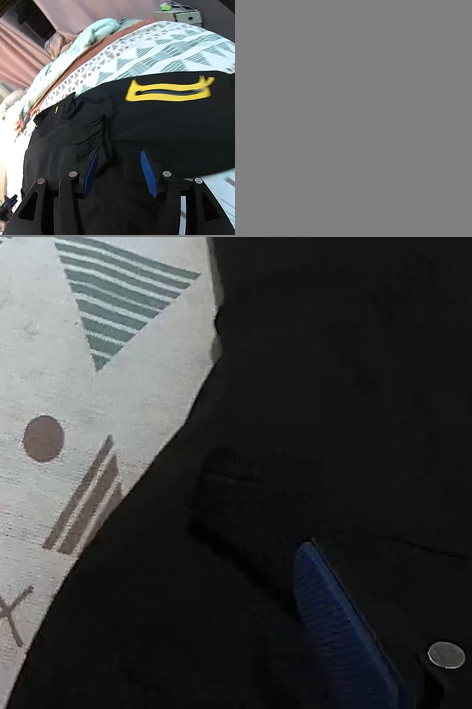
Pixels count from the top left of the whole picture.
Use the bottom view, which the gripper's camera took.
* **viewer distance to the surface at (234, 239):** 23.4 cm
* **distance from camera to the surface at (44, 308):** 20.2 cm
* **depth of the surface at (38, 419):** 18.3 cm
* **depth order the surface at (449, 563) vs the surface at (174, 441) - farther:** The surface at (449, 563)
